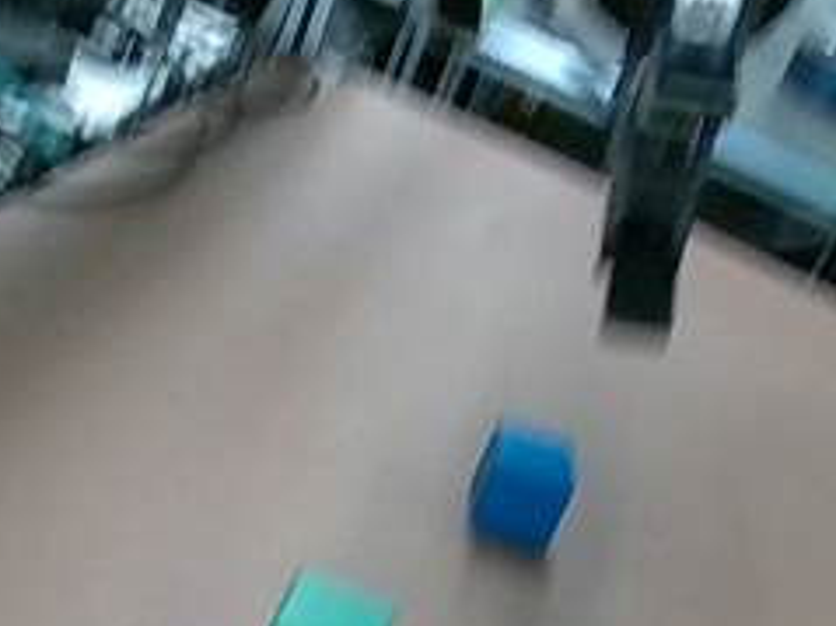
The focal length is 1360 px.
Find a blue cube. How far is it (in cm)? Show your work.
Location: (522, 487)
Opposite edges: (494, 543), (550, 430)
Span in the image = √((550 − 494)² + (543 − 430)²) = 126 px
Real span ≈ 7.5 cm
Distance from the camera = focal length × real span / span in the image = 1360 × 7.5 / 126 = 81.0 cm
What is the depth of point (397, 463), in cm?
84.1
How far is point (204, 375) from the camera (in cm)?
84.3
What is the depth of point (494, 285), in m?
1.15
